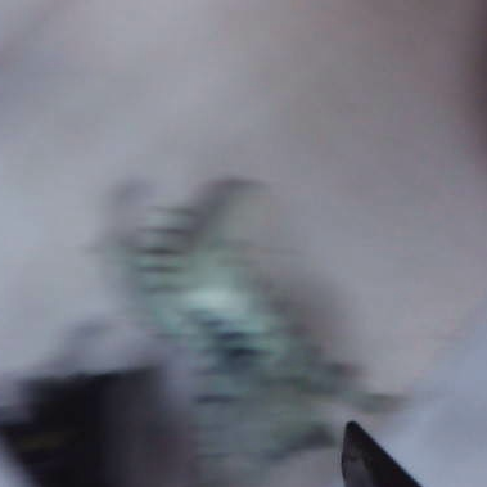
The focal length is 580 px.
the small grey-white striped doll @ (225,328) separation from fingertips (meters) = 0.036
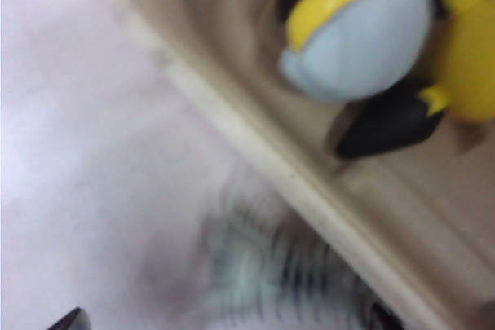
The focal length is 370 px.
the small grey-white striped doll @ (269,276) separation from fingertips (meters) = 0.024
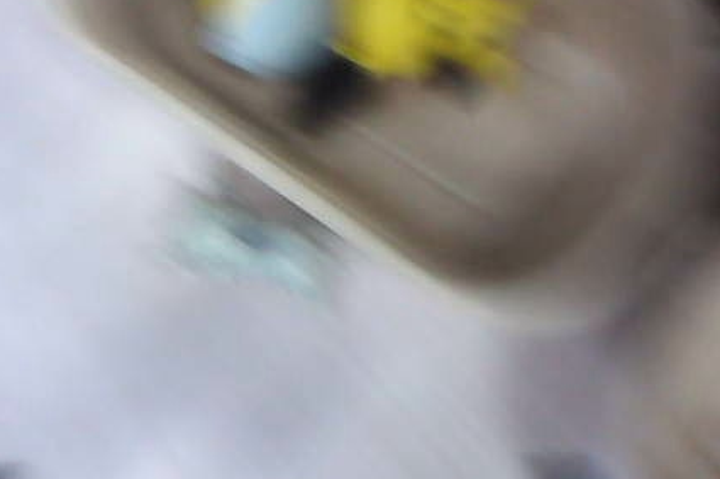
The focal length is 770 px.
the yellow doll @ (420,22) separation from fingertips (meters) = 0.155
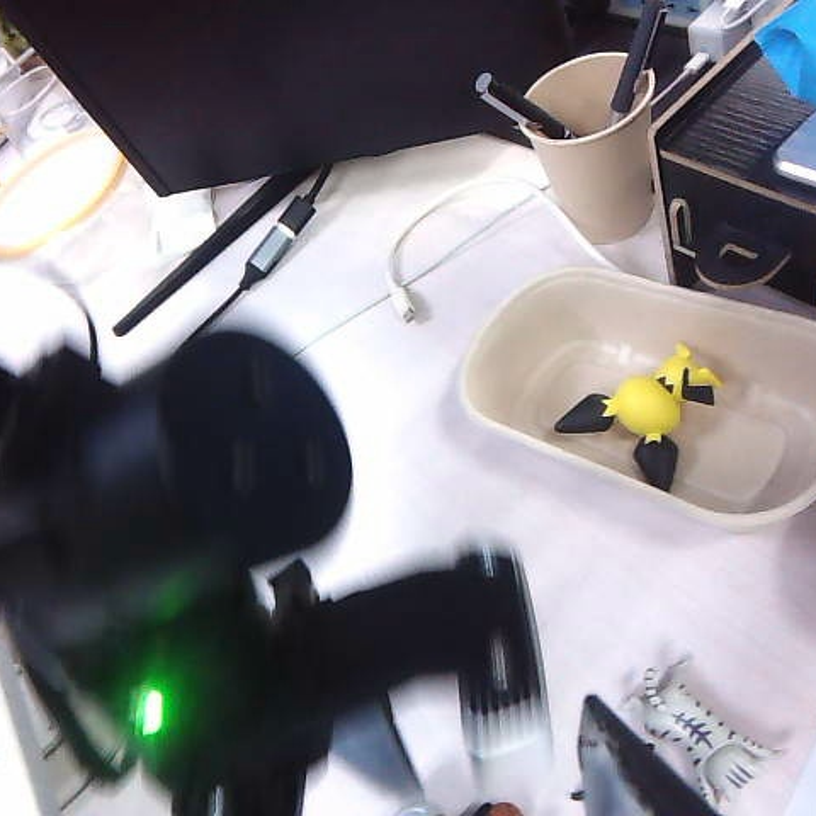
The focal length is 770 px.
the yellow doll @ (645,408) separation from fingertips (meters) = 0.339
